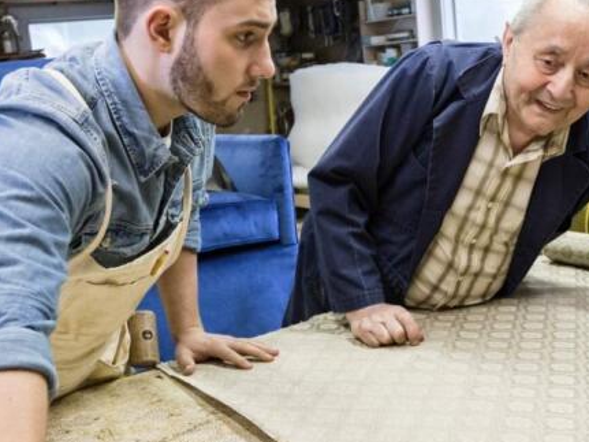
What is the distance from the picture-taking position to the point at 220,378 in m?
1.25

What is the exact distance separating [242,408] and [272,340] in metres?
0.34

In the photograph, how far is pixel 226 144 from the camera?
3728 mm

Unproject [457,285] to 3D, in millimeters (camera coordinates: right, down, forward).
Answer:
(293, 116, 1526)

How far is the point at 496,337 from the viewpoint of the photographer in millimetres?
1355

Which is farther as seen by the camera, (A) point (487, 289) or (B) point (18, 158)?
(A) point (487, 289)

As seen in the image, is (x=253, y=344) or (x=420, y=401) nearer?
(x=420, y=401)

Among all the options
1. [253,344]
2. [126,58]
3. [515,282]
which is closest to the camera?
[126,58]

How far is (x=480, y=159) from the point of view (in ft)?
4.87

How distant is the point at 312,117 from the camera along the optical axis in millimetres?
5808

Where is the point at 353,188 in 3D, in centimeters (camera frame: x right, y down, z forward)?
(11, -6, 152)

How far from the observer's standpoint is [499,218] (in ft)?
4.93

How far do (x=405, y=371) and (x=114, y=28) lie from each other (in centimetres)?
62

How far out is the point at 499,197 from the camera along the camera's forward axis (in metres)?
1.50

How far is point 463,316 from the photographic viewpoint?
1488 millimetres

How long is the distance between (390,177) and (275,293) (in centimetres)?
188

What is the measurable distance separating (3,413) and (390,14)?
6.62m

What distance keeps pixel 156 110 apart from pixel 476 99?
61 centimetres

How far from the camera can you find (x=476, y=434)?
3.29 feet

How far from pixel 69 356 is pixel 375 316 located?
48 cm

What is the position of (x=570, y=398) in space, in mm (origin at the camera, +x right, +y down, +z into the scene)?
(357, 230, 1083)

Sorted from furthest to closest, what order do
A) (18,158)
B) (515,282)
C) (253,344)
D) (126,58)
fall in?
(515,282) > (253,344) > (126,58) > (18,158)

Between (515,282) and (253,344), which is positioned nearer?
(253,344)
